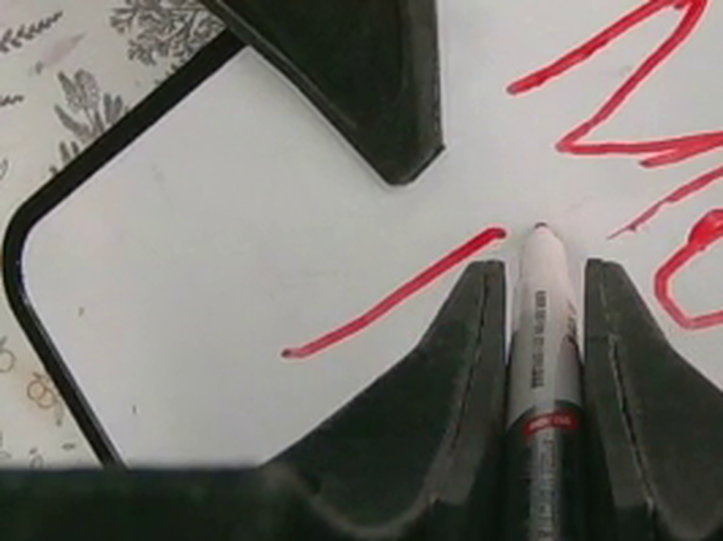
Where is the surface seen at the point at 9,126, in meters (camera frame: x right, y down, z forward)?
(-0.102, -0.044, 0.335)

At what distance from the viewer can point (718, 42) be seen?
17.7 cm

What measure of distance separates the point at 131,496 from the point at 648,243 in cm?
16.1

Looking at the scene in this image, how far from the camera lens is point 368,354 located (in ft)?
0.734

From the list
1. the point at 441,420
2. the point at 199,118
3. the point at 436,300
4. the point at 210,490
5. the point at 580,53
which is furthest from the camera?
the point at 199,118

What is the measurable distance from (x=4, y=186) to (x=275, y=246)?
134 mm

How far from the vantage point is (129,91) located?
330mm

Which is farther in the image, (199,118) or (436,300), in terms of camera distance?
(199,118)

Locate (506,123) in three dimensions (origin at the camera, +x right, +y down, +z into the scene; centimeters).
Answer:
(2.7, -2.8, 20.0)

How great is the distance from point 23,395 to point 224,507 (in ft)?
0.964

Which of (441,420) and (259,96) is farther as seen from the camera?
(259,96)

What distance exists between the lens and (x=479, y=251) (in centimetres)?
20.7

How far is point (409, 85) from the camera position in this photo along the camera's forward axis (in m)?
0.199

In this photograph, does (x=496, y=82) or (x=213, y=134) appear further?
(x=213, y=134)

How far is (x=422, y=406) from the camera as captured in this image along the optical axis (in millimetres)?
100

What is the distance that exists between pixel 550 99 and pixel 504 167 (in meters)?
0.016

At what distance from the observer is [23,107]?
335mm

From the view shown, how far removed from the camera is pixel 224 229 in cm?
23.6

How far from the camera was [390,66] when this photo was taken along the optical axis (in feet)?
0.652

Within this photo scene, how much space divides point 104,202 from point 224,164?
0.108ft

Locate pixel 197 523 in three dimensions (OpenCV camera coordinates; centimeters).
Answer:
(-0.6, 0.9, 4.2)

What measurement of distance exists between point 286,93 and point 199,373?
0.065 m

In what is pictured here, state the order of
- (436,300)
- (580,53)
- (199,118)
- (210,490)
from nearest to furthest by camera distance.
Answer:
(210,490)
(580,53)
(436,300)
(199,118)
